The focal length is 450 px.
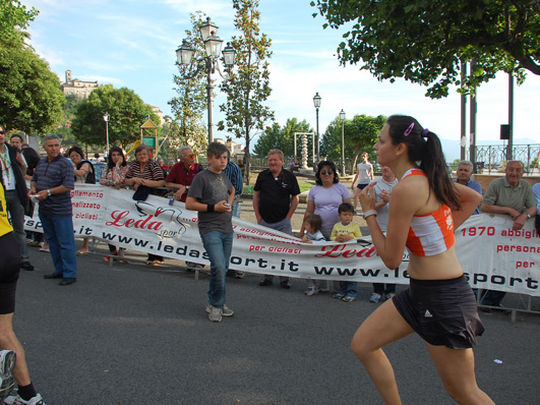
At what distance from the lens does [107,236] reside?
25.2ft

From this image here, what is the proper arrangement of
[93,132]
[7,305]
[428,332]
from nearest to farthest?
[428,332] → [7,305] → [93,132]

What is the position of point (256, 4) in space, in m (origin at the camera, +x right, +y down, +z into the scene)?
(-0.55, -8.22, 18.84)

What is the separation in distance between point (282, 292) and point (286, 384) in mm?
2665

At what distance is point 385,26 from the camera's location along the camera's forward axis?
877 centimetres

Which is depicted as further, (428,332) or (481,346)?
(481,346)

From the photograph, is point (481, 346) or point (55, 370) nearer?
point (55, 370)

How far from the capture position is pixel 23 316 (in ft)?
15.9

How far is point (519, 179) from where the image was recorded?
5366 mm

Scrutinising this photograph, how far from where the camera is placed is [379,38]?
9.05 meters

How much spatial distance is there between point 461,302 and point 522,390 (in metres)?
1.74

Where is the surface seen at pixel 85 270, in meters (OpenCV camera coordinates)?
(-2.87, 1.06, 7.05)

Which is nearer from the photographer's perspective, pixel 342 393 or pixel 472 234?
pixel 342 393

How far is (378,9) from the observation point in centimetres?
832

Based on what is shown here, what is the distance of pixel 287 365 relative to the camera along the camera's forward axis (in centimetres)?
383

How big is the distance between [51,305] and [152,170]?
2.83 metres

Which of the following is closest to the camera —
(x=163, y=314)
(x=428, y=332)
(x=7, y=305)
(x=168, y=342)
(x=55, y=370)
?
(x=428, y=332)

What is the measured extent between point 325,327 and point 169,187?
3591mm

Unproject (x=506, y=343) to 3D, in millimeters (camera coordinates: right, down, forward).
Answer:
(2307, 1372, 4442)

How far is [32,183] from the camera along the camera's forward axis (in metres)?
6.75

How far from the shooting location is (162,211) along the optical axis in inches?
283

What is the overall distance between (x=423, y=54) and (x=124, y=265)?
7378 mm

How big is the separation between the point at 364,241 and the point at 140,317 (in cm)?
282
